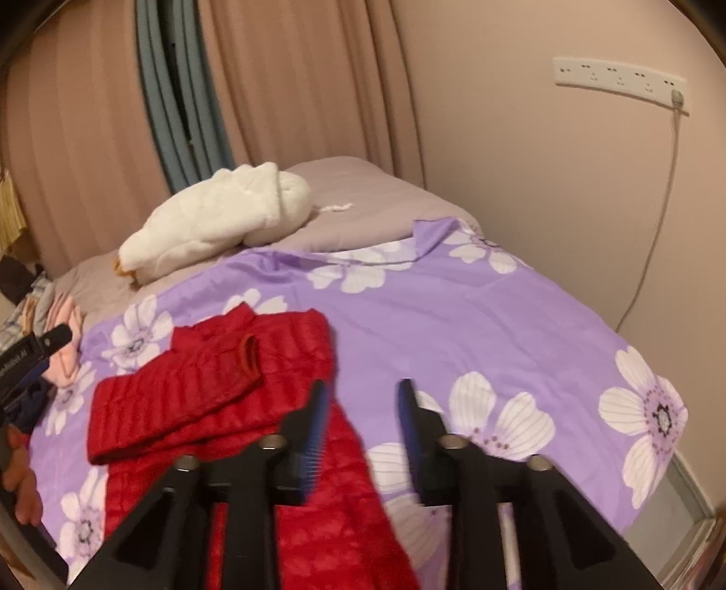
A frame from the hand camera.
The spot at pixel (x=375, y=402) or the spot at pixel (x=397, y=509), which one's closer?
The spot at pixel (x=397, y=509).
Is the spot at pixel (x=432, y=222) more in the foreground than the spot at pixel (x=517, y=218)? True or false?
True.
the depth at the spot at pixel (x=398, y=164)?
1448 mm.
Compute the depth of the spot at pixel (x=273, y=188) in camera coordinates.
646 mm.
Find the depth of the spot at pixel (x=162, y=288).
611 mm.
Could you tell me how far apart the spot at pixel (x=273, y=188) and the spot at pixel (x=517, y=218) really are?
853 mm.
